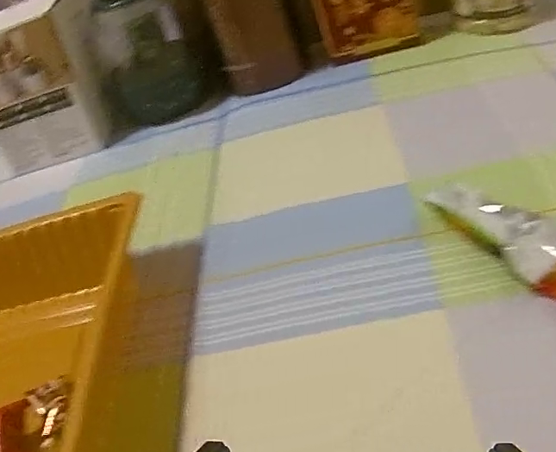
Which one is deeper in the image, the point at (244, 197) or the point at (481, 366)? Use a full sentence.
Measured from the camera, the farther of the point at (481, 366) and the point at (244, 197) is the point at (244, 197).

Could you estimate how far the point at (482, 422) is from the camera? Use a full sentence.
The camera is separated from the point at (482, 422) by 31.6 centimeters.

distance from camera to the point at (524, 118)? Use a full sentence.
The point at (524, 118) appears at a camera distance of 54.0 centimeters.

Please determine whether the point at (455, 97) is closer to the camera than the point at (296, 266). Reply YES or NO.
NO.

